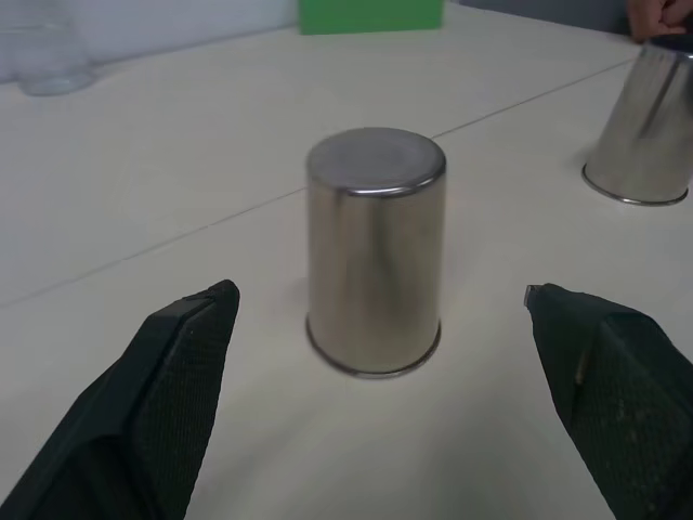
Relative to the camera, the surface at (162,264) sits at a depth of 22.3 centimeters.
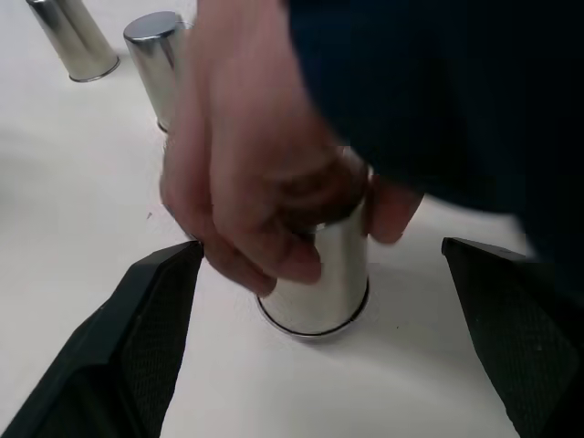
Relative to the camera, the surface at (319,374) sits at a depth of 17.1 centimeters.
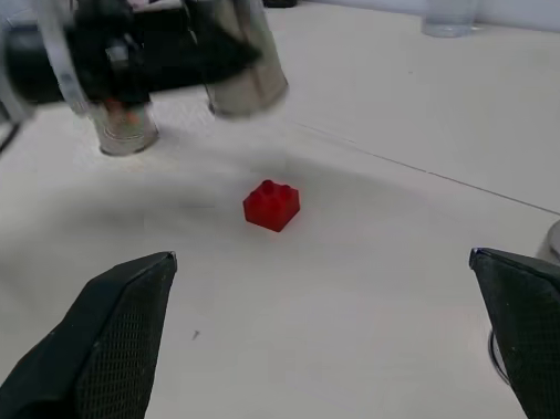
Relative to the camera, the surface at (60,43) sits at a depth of 23.0 centimeters.
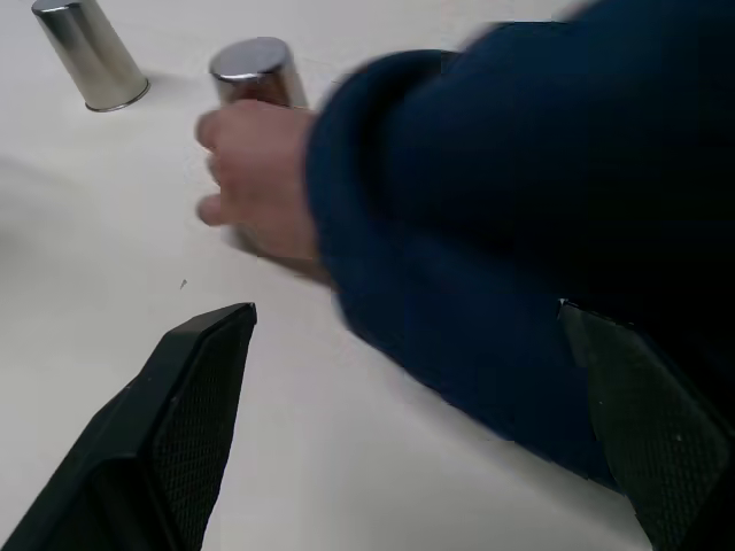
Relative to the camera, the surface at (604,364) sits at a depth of 8.5 centimeters.
